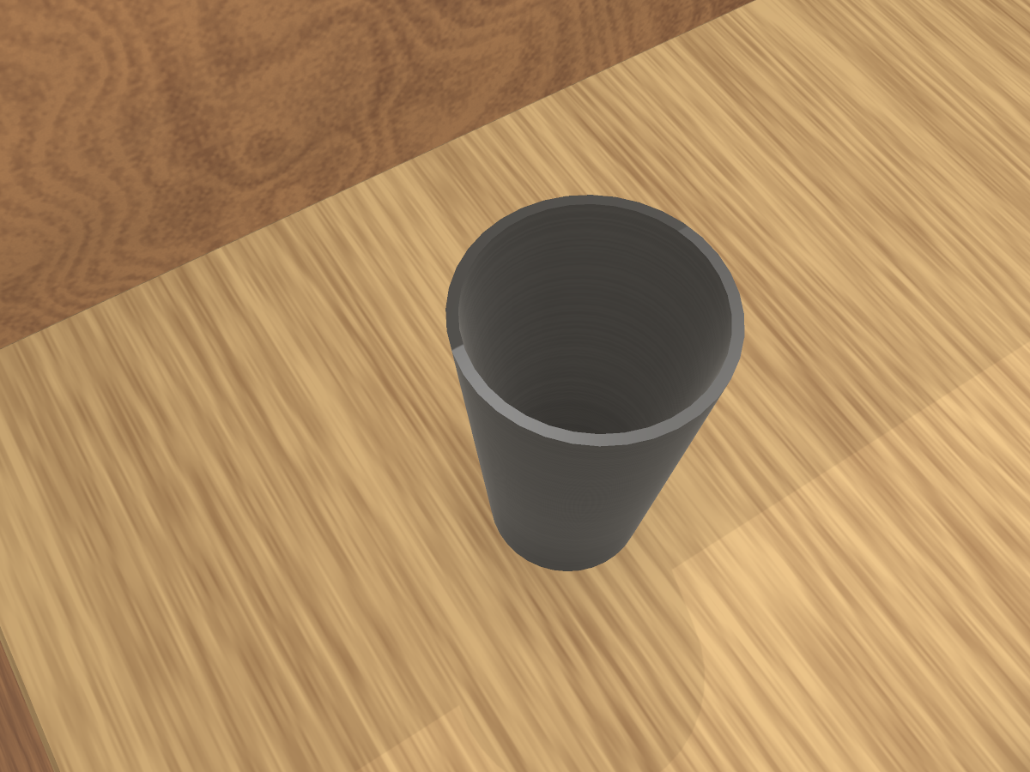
Prompt: How far does the camera sit from the cup at (587, 360) (centimetres)?
Response: 32.1 cm

Prompt: How far is it from the surface at (618, 308) over to the cup at (587, 360) (centimetres)?
Response: 2.8 cm

Prompt: How far does the surface at (648, 304) lie from the point of view of this shot (centimetres)?
Response: 28.9 cm

Prompt: Which is closest to the camera between the surface at (618, 308) and the surface at (593, 469)?
Response: the surface at (593, 469)

Prompt: Give the depth of the surface at (742, 375) relative to the camera. I need it in centimetres.
Response: 37.4 cm

Prompt: So which is further, the surface at (133, 272) or the surface at (795, 704)?
Response: the surface at (133, 272)

